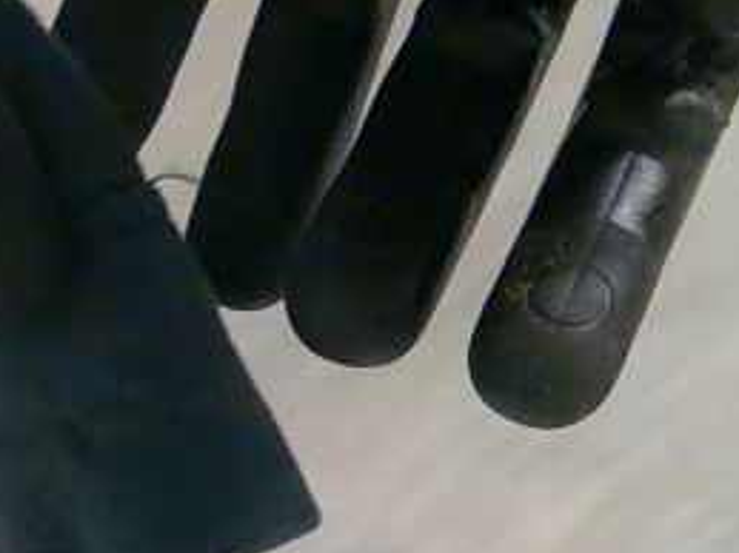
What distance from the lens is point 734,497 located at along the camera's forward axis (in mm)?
563

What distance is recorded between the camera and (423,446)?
59.5 centimetres

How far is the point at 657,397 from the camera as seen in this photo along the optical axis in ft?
1.885

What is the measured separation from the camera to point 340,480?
602 millimetres

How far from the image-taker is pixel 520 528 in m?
0.581

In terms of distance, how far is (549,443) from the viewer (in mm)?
583

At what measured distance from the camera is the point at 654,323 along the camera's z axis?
578 millimetres

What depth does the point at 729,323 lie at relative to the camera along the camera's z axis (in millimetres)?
572
